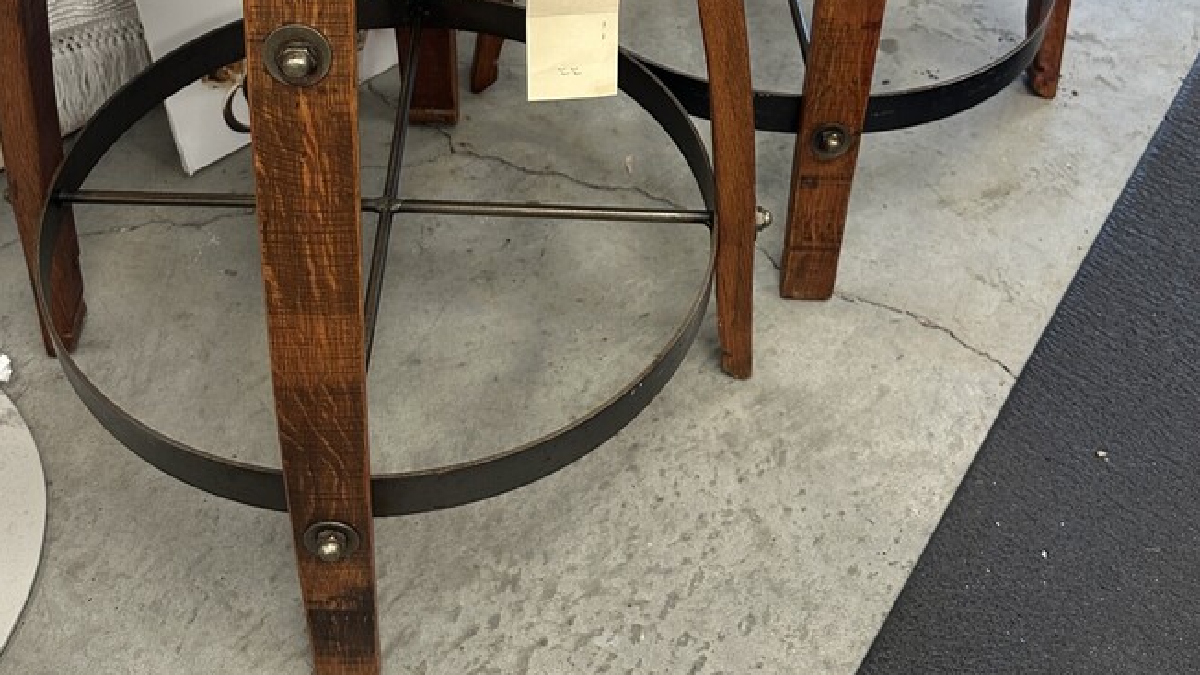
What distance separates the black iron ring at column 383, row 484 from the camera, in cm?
130.8
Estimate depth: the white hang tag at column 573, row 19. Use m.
1.360
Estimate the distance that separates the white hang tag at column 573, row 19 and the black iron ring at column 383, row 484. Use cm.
31.8
